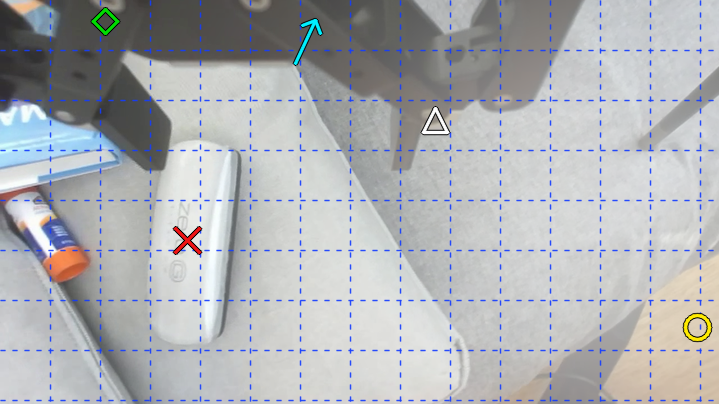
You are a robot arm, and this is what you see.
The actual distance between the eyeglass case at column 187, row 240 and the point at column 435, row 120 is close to twenty-six centimetres.
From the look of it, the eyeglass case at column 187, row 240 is thirty-two centimetres from the camera.
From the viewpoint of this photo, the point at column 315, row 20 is seven centimetres away.
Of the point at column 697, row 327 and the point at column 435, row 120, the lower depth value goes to the point at column 435, row 120.
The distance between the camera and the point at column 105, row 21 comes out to seven centimetres.
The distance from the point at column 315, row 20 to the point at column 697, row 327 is one hundred thirty-one centimetres.
